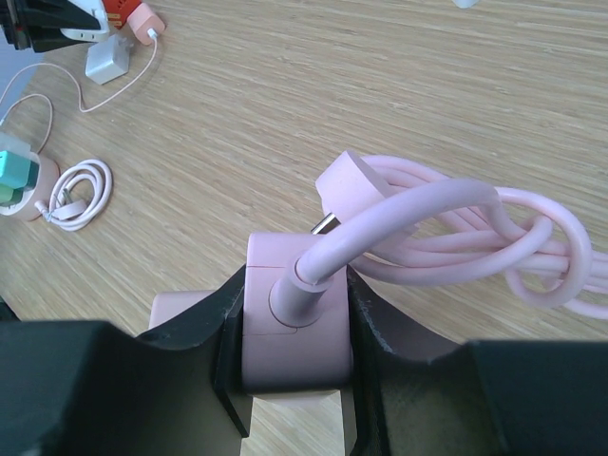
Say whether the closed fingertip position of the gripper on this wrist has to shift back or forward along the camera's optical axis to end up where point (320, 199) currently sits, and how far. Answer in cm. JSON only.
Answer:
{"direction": "forward", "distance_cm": 21.4}

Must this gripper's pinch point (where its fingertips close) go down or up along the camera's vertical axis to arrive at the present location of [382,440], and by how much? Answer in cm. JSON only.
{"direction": "down", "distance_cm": 2.3}

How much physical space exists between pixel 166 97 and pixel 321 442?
0.449m

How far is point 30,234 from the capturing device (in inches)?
21.17

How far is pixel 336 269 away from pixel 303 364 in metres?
0.029

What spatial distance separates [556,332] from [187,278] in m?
0.337

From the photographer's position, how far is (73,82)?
0.603 meters

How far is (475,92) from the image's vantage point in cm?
33.1

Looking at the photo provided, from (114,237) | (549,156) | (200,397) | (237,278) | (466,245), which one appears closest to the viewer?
(200,397)

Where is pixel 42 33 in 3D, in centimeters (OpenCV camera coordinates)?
(-32.9, -24.2, 46.1)

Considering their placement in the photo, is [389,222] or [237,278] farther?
[237,278]

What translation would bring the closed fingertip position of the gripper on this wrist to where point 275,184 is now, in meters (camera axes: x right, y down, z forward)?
(-0.029, -0.063, 0.240)

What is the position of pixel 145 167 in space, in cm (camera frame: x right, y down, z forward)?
(-20.5, -7.7, 47.7)

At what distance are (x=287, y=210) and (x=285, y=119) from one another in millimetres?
107

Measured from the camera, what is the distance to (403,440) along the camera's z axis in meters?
0.060

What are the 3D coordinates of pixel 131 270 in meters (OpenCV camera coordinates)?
(-0.206, 0.051, 0.438)

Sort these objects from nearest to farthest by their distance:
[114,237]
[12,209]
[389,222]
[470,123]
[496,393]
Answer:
1. [496,393]
2. [389,222]
3. [470,123]
4. [114,237]
5. [12,209]

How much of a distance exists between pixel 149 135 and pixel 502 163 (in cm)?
42.0

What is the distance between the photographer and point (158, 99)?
0.505m

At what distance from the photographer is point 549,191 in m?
0.286

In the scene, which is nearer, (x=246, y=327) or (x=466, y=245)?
(x=246, y=327)

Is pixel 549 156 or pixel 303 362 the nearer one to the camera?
pixel 303 362

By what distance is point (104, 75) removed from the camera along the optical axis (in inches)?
21.57

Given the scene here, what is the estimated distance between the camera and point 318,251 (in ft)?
0.292

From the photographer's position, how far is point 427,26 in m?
0.369

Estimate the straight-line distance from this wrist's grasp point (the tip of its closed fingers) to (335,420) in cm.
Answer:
20.9

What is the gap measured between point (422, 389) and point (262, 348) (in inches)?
2.26
